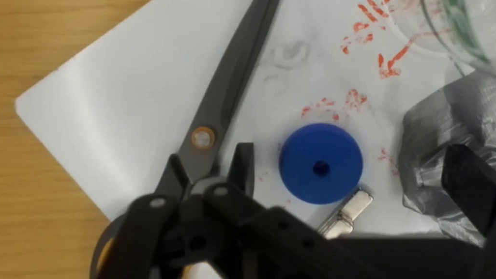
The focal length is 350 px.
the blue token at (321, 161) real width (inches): 1.5
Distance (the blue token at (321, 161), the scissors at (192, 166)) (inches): 2.3
